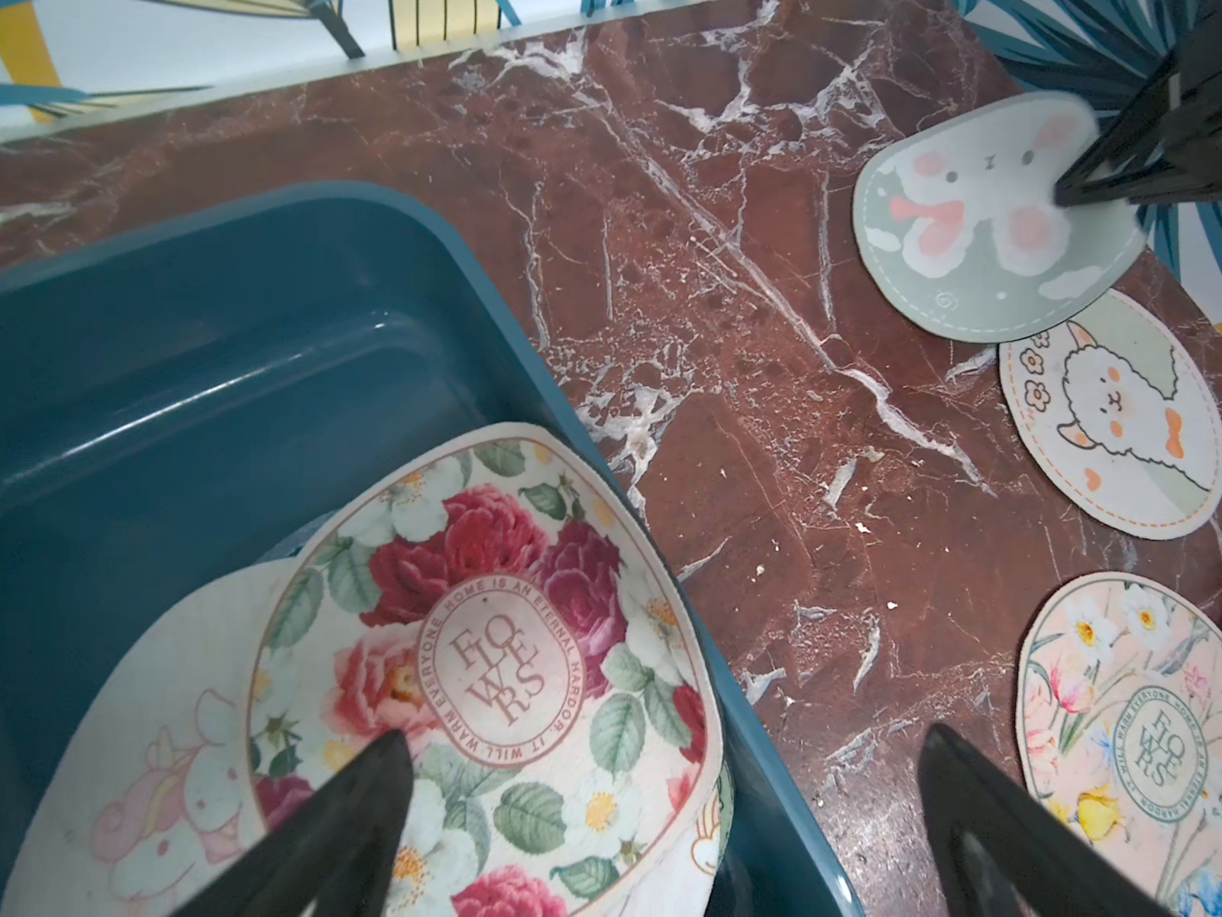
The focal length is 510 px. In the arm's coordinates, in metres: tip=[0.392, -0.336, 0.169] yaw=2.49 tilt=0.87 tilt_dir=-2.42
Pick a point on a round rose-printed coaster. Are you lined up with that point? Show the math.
Round rose-printed coaster: at (488, 658)
Going straight down, the gripper lands at: (599, 707)
Gap right in the picture ~ -0.043 m
Gap up in the picture ~ 0.016 m
Picture right, in the arm's axes = (cos(yaw), sin(yaw)) = (cos(2.49), sin(2.49)) = (-0.795, 0.606)
Picture up, in the arm's axes = (-sin(yaw), cos(yaw)) = (-0.606, -0.795)
Move = gap right * picture right + gap up * picture up = -0.043 * (-0.795, 0.606) + 0.016 * (-0.606, -0.795) = (0.024, -0.039) m
New position = tip + move = (0.392, -0.336) + (0.024, -0.039) = (0.416, -0.375) m
Length of the move = sqrt(0.024**2 + (-0.039)**2) = 0.046 m
Lined up (within 0.02 m)? 0.046 >= 0.02, so no
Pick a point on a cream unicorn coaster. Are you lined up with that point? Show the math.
Cream unicorn coaster: at (155, 753)
Going straight down, the gripper lands at: (599, 707)
Gap right in the picture ~ -0.148 m
Gap up in the picture ~ -0.012 m
Picture right, in the arm's axes = (cos(yaw), sin(yaw)) = (cos(2.49), sin(2.49)) = (-0.795, 0.606)
Picture up, in the arm's axes = (-sin(yaw), cos(yaw)) = (-0.606, -0.795)
Move = gap right * picture right + gap up * picture up = -0.148 * (-0.795, 0.606) + (-0.012) * (-0.606, -0.795) = (0.125, -0.080) m
New position = tip + move = (0.392, -0.336) + (0.125, -0.080) = (0.517, -0.416) m
Length of the move = sqrt(0.125**2 + (-0.080)**2) = 0.148 m
Lined up (within 0.02 m)? 0.148 >= 0.02, so no
